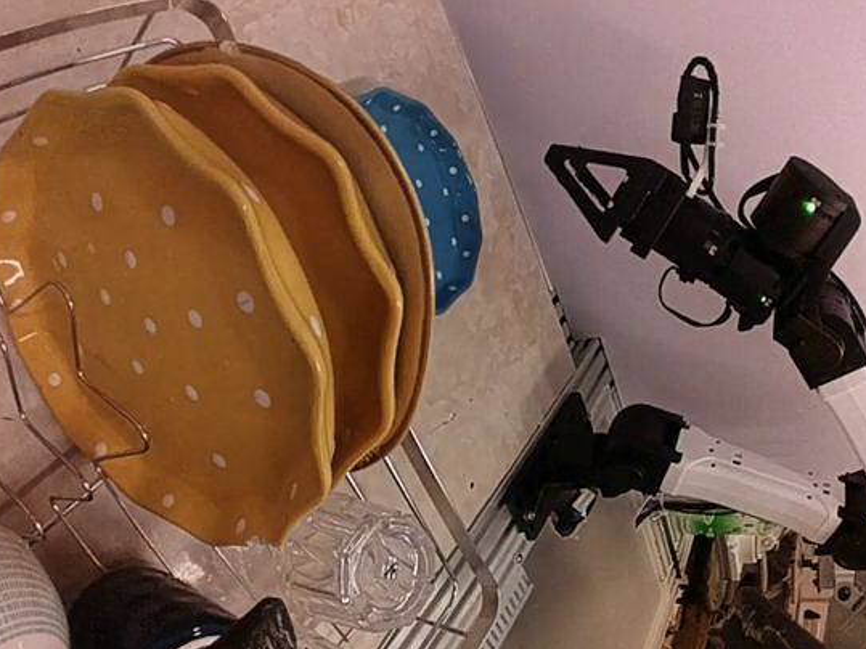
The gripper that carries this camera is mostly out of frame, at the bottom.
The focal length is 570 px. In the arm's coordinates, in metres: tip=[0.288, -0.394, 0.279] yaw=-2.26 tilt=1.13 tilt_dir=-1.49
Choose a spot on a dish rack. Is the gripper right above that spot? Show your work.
Dish rack: at (55, 493)
Where the gripper would land: (91, 512)
Error right in the image: about -0.022 m
Error up in the image: about 0.009 m
Image right, in the arm's axes = (cos(yaw), sin(yaw)) = (cos(-2.26), sin(-2.26)) = (-0.636, -0.772)
Image up, in the arm's axes = (-sin(yaw), cos(yaw)) = (0.772, -0.636)
Move = error right * image right + error up * image up = -0.022 * (-0.636, -0.772) + 0.009 * (0.772, -0.636) = (0.021, 0.011) m
New position = tip + move = (0.288, -0.394) + (0.021, 0.011) = (0.309, -0.383) m
Length of the move = sqrt(0.021^2 + 0.011^2) = 0.024 m
Lined up (within 0.02 m)? 0.024 >= 0.02, so no
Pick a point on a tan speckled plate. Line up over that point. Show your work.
Tan speckled plate: at (309, 95)
Where the gripper would land: (91, 512)
Error right in the image: about -0.001 m
Error up in the image: about 0.147 m
Image right, in the arm's axes = (cos(yaw), sin(yaw)) = (cos(-2.26), sin(-2.26)) = (-0.636, -0.772)
Image up, in the arm's axes = (-sin(yaw), cos(yaw)) = (0.772, -0.636)
Move = error right * image right + error up * image up = -0.001 * (-0.636, -0.772) + 0.147 * (0.772, -0.636) = (0.114, -0.093) m
New position = tip + move = (0.288, -0.394) + (0.114, -0.093) = (0.402, -0.487) m
Length of the move = sqrt(0.114^2 + (-0.093)^2) = 0.147 m
Lined up to begin with (within 0.02 m)? 0.147 >= 0.02, so no
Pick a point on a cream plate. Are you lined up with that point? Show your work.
Cream plate: at (122, 208)
Where the gripper would land: (91, 512)
Error right in the image: about -0.036 m, ignoring height (the point only appears right of the landing spot because of the viewpoint)
Error up in the image: about 0.116 m
Image right, in the arm's axes = (cos(yaw), sin(yaw)) = (cos(-2.26), sin(-2.26)) = (-0.636, -0.772)
Image up, in the arm's axes = (-sin(yaw), cos(yaw)) = (0.772, -0.636)
Move = error right * image right + error up * image up = -0.036 * (-0.636, -0.772) + 0.116 * (0.772, -0.636) = (0.112, -0.046) m
New position = tip + move = (0.288, -0.394) + (0.112, -0.046) = (0.400, -0.440) m
Length of the move = sqrt(0.112^2 + (-0.046)^2) = 0.121 m
Lined up (within 0.02 m)? 0.121 >= 0.02, so no
